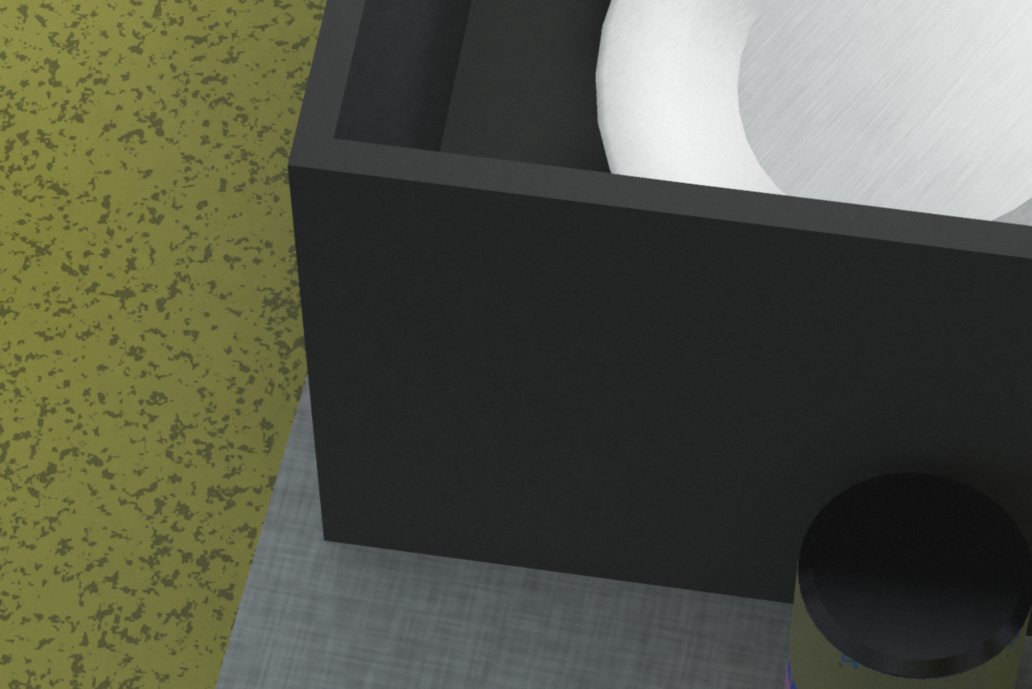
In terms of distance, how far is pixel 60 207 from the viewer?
1400mm

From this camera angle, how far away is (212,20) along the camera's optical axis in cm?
144.8

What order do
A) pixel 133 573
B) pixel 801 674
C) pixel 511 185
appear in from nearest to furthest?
pixel 511 185 < pixel 801 674 < pixel 133 573

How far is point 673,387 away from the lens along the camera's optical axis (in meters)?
1.204

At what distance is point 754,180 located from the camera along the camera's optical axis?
132.2 centimetres

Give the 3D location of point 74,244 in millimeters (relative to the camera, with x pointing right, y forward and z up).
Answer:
(-161, 1391, 37)

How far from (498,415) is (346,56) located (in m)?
0.142

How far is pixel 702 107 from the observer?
133.6 cm

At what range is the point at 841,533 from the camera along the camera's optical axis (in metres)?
1.192

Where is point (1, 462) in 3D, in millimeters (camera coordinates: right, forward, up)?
(-181, 1339, -42)

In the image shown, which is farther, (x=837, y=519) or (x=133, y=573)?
(x=133, y=573)

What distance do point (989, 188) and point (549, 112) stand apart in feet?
0.631

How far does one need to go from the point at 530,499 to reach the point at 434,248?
5.63 inches

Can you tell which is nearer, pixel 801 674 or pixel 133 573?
pixel 801 674

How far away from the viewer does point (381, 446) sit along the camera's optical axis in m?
1.262

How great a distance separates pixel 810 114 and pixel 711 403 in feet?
0.532

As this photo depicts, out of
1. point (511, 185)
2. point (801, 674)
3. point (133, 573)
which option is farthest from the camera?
point (133, 573)

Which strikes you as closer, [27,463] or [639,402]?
[639,402]

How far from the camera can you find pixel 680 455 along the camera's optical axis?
48.70 inches

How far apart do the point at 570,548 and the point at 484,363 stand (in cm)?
11.2

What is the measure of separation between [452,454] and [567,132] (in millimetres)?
196

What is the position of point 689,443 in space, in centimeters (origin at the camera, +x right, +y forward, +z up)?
(5.6, 123.0, -3.2)

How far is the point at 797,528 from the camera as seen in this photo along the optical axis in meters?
1.263
